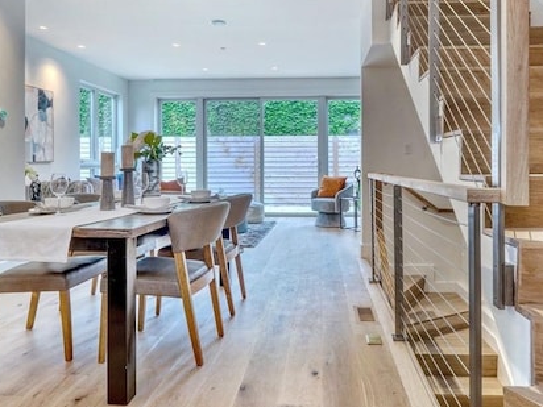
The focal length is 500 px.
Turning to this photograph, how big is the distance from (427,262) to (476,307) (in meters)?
3.33

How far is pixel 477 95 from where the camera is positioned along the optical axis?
8.56 ft

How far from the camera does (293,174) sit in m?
9.57

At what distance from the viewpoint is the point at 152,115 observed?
9.57 m

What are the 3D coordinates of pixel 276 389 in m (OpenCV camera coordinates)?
(0.02, 0.83, 2.30)

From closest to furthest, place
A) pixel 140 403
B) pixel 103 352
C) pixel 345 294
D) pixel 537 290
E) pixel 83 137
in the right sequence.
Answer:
1. pixel 537 290
2. pixel 140 403
3. pixel 103 352
4. pixel 345 294
5. pixel 83 137

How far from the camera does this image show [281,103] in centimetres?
955

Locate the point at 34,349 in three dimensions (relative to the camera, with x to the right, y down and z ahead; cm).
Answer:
(-128, 79, 274)

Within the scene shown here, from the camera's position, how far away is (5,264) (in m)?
4.29

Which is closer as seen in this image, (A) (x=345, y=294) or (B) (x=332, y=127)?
(A) (x=345, y=294)

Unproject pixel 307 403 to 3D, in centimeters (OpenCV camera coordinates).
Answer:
(15, 84, 215)

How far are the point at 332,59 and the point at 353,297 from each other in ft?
16.0

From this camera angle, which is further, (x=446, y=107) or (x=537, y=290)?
(x=446, y=107)

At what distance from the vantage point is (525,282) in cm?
165

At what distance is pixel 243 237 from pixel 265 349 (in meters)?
4.12

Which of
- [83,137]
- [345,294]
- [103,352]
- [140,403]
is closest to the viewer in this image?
[140,403]

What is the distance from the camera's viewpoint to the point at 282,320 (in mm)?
3303

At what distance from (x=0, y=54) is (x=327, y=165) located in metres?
6.21

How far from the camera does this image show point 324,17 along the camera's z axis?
18.1 feet

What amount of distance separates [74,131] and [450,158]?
6548mm

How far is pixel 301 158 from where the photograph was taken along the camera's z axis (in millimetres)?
9556

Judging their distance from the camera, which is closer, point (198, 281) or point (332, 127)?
point (198, 281)

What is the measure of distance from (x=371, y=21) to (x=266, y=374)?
3103 mm
